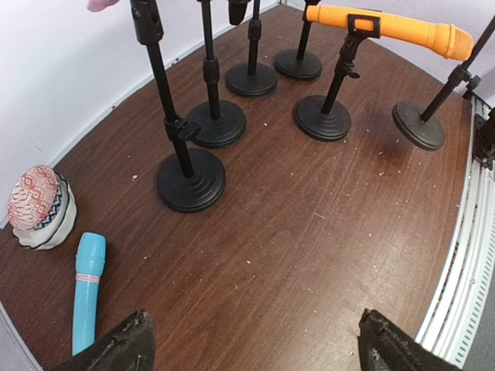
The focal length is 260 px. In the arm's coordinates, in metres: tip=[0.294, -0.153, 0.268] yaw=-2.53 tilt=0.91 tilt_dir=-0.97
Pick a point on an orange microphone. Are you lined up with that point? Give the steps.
Orange microphone: at (447, 40)
Where the gripper would land if lowered vertically: (254, 322)
Offset right in the picture: about 0.236 m
Offset up in the picture: about 0.278 m
Picture right, in the arm's axes = (cos(yaw), sin(yaw)) = (cos(-2.53), sin(-2.53)) = (-0.819, -0.574)
Picture up, in the arm's axes = (-sin(yaw), cos(yaw)) = (0.574, -0.819)
Move = offset right * picture right + offset up * picture up = 0.236 * (-0.819, -0.574) + 0.278 * (0.574, -0.819) = (-0.034, -0.363) m
Goal = tip + move = (0.294, -0.153) + (-0.034, -0.363) = (0.260, -0.516) m
Distance to move = sqrt((-0.034)^2 + (-0.363)^2) = 0.365 m
Lined up (within 0.02 m)? 0.365 >= 0.02, so no
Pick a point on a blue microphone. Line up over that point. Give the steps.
Blue microphone: at (90, 259)
Where the gripper would land if lowered vertically: (254, 322)
Offset right in the picture: about -0.232 m
Offset up in the picture: about 0.064 m
Picture right, in the arm's axes = (cos(yaw), sin(yaw)) = (cos(-2.53), sin(-2.53)) = (-0.819, -0.574)
Picture up, in the arm's axes = (-sin(yaw), cos(yaw)) = (0.574, -0.819)
Move = offset right * picture right + offset up * picture up = -0.232 * (-0.819, -0.574) + 0.064 * (0.574, -0.819) = (0.227, 0.081) m
Goal = tip + move = (0.294, -0.153) + (0.227, 0.081) = (0.521, -0.072) m
Distance to move = sqrt(0.227^2 + 0.081^2) = 0.241 m
Lined up before moving (within 0.02 m)? 0.241 >= 0.02, so no
